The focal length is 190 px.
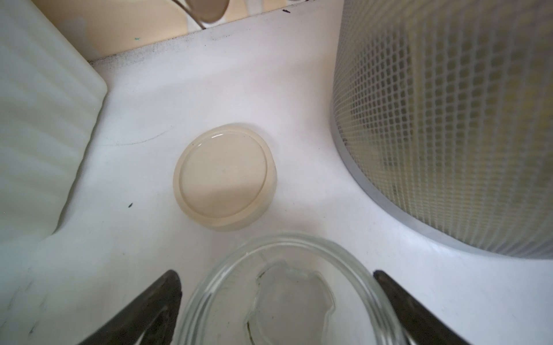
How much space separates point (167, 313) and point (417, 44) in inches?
5.66

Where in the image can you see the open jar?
(284, 299)

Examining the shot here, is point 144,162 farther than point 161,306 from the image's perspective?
Yes

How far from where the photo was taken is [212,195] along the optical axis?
15.8 cm

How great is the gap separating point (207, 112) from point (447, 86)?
18.8cm

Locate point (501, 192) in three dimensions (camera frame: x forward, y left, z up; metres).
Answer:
(0.076, -0.089, -0.007)

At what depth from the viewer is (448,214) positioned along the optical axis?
4.04 inches

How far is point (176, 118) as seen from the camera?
19.9 centimetres

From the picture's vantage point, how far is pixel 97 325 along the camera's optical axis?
0.130 m

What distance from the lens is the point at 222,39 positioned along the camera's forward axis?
0.245m

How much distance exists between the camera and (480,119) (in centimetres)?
6.8

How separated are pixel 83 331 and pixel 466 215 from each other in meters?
0.239

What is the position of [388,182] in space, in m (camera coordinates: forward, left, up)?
(0.121, -0.071, -0.006)

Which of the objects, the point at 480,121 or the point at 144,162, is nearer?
the point at 480,121

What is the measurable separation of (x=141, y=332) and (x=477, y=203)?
0.473ft

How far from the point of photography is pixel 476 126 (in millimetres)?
70

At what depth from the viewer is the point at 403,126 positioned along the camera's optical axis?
0.305 ft

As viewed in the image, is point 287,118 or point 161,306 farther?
point 287,118
